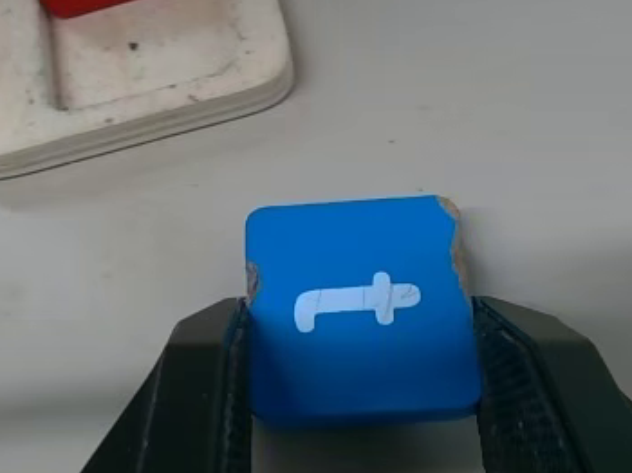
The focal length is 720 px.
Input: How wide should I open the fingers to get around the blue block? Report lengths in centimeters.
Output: A gripper closing on the blue block needs an opening of about 2.8 cm.
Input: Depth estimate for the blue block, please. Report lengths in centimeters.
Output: The depth of the blue block is 9.2 cm.
